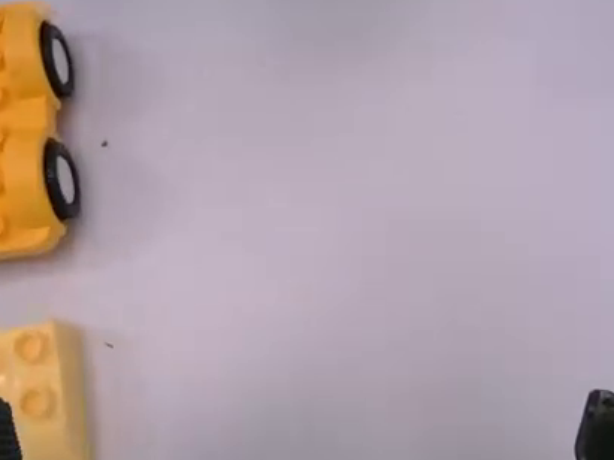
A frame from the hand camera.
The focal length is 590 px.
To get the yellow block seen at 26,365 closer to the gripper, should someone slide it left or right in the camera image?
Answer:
right
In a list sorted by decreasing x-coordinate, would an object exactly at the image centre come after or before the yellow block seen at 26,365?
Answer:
before
